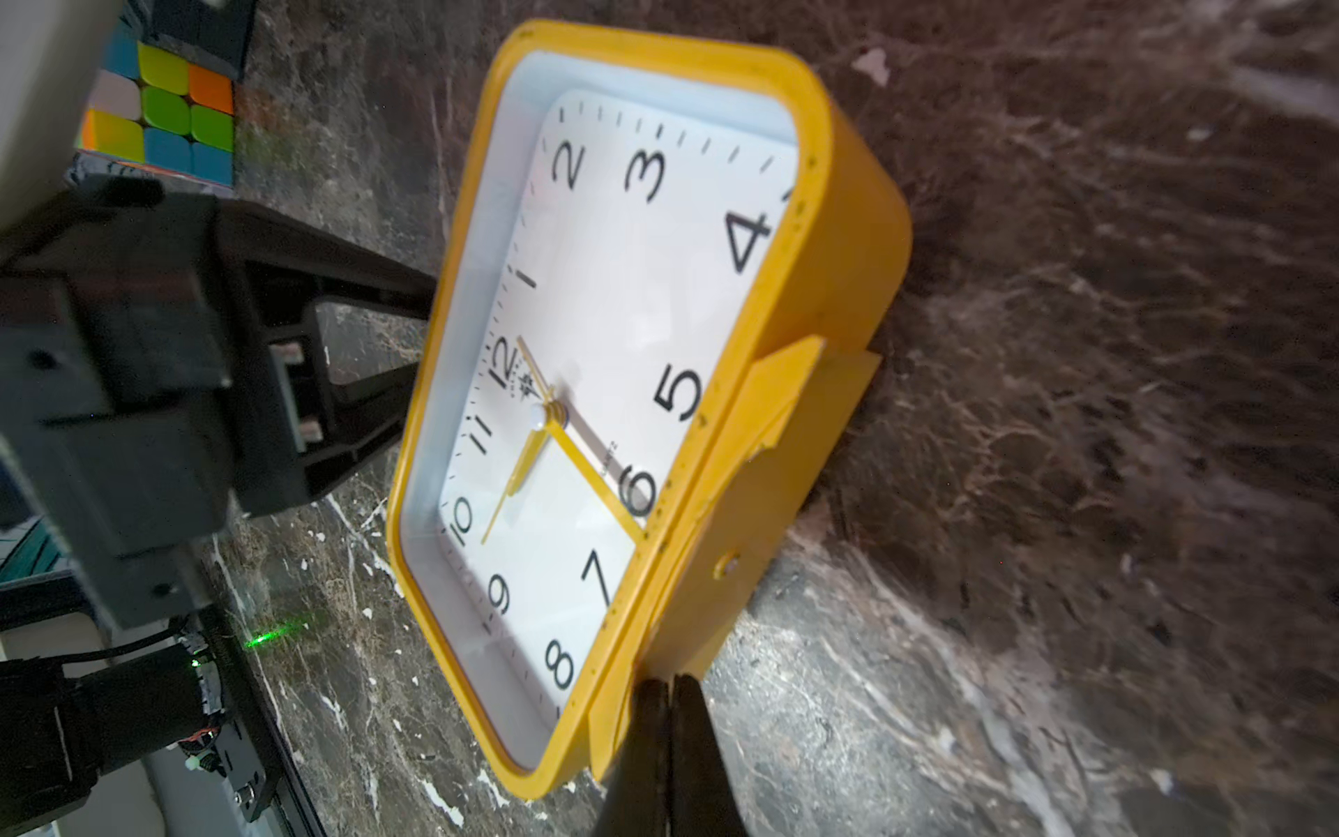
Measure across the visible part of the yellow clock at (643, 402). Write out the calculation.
Physical size: about 14.0 cm
Endpoints: (557, 784), (725, 44)
Size in the image = sqrt((725 - 557)^2 + (784 - 44)^2) = 759 px
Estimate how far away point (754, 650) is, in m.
0.13
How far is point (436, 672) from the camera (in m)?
0.22
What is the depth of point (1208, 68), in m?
0.08
